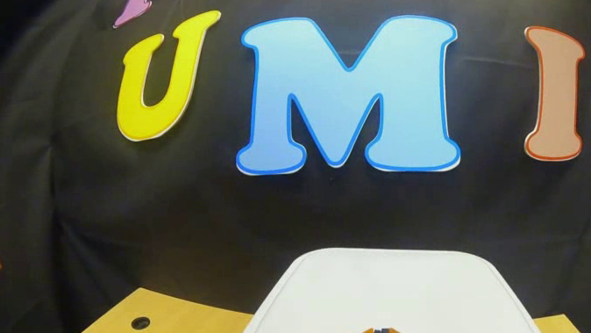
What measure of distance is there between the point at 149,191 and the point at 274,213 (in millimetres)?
305

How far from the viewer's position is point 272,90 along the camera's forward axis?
0.44 m

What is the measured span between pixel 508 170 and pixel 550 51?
28.7 cm

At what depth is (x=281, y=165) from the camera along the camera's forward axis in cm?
44.4

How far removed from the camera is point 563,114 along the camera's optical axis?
322 millimetres

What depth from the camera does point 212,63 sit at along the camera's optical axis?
0.48m

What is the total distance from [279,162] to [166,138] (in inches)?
10.23

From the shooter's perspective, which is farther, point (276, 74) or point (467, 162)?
point (276, 74)

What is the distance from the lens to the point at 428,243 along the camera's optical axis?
1.357 feet

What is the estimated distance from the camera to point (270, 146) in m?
0.45

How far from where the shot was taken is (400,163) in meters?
0.40

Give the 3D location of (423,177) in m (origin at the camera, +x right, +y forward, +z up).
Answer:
(0.194, 0.399, -0.016)

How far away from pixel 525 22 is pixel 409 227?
498 mm

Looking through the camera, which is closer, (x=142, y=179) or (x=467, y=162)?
(x=467, y=162)

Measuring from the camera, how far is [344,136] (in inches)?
16.19

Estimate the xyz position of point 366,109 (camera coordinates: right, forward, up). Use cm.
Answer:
(10.0, 39.8, 9.7)
